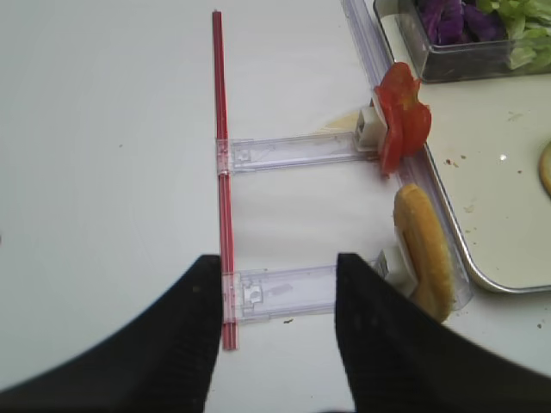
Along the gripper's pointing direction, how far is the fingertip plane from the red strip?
approximately 0.254 m

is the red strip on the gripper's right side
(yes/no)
no

